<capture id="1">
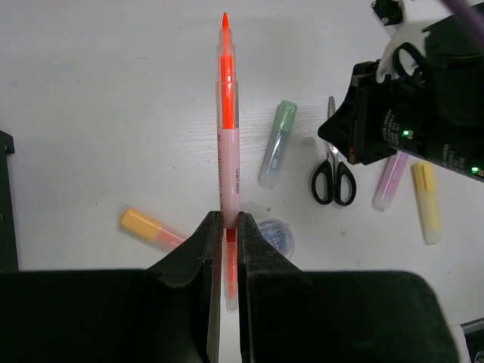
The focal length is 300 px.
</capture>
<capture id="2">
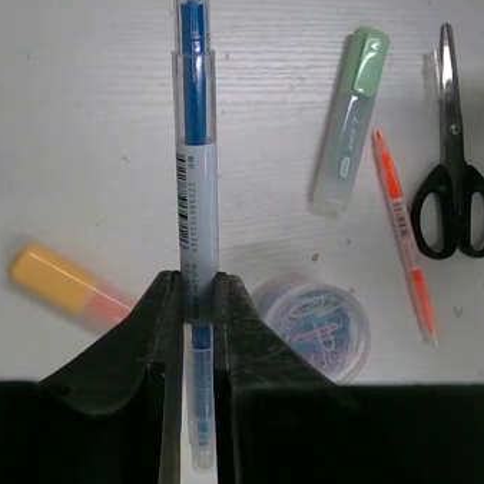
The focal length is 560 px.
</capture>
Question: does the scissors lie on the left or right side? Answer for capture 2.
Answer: Right.

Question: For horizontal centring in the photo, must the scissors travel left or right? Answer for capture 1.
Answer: Left.

